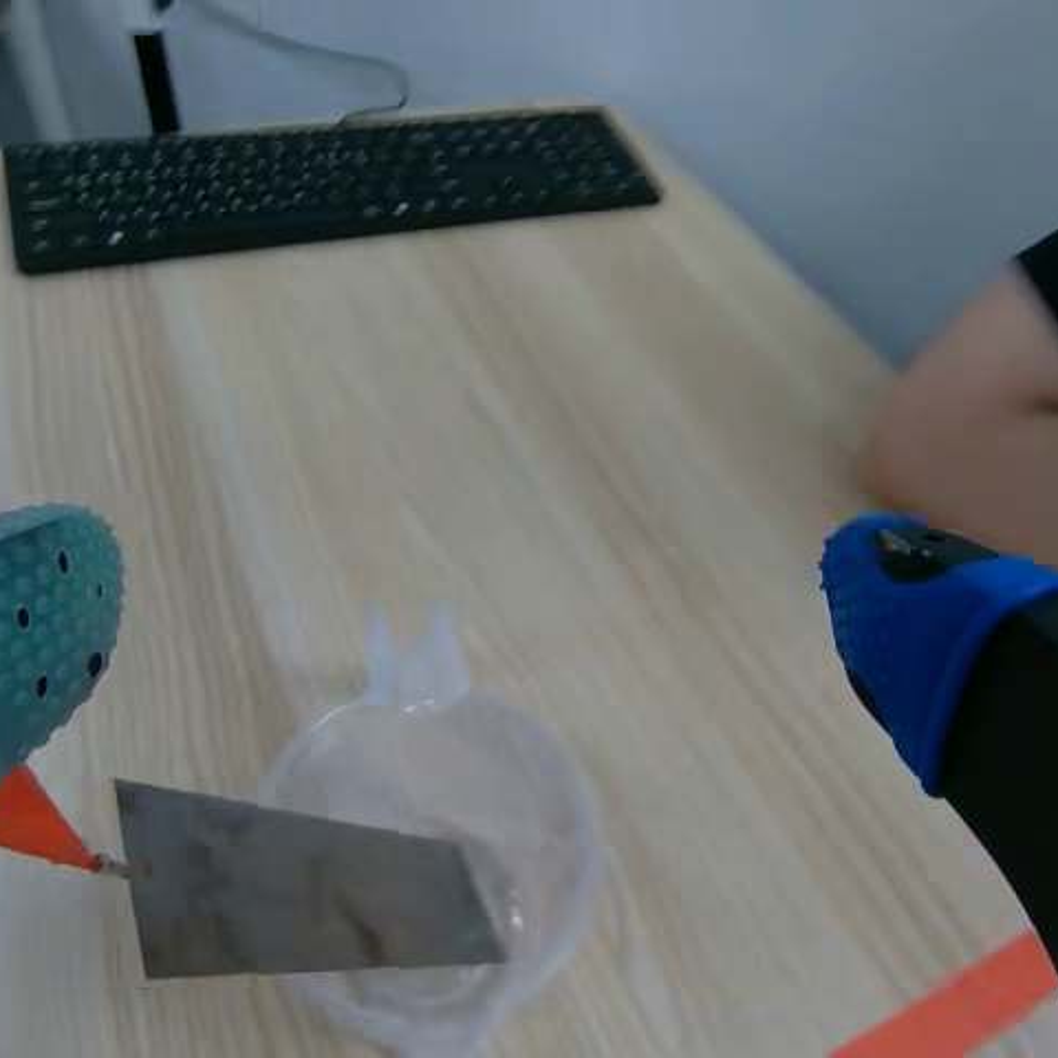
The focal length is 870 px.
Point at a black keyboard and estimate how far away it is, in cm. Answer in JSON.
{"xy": [166, 197], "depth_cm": 52.5}
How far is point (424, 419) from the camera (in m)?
0.452
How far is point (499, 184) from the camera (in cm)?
58.9
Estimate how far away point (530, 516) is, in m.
0.419
